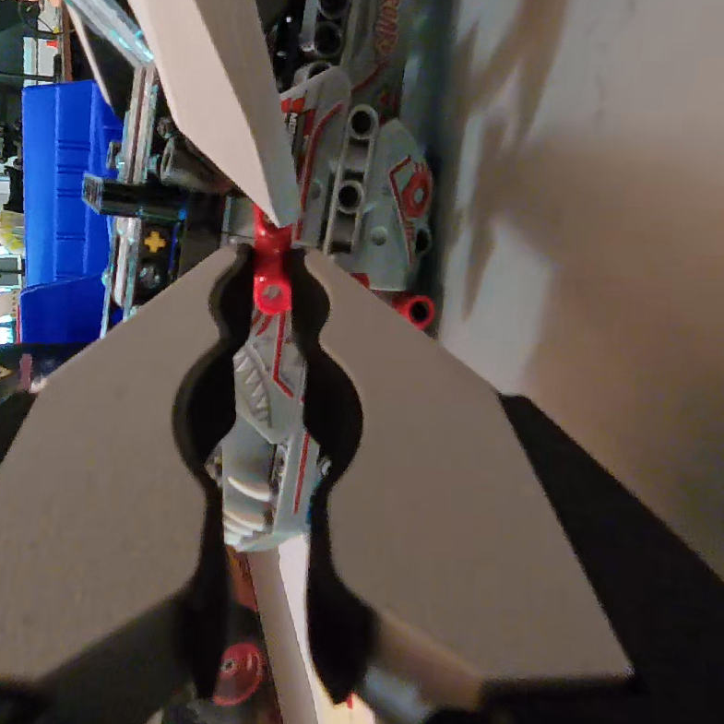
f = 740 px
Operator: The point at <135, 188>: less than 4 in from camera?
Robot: No
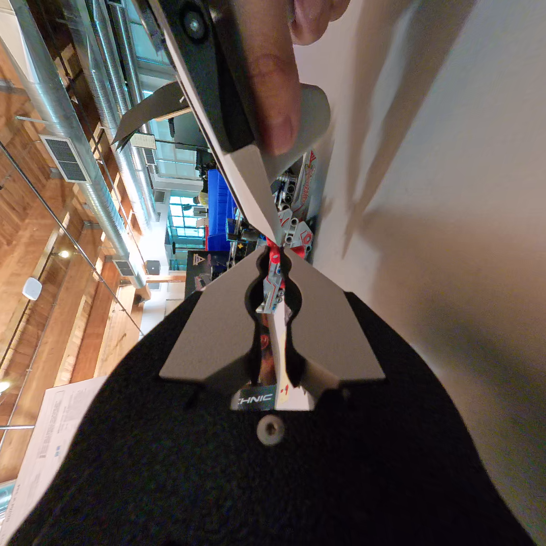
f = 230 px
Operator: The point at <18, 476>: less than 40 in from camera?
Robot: Yes
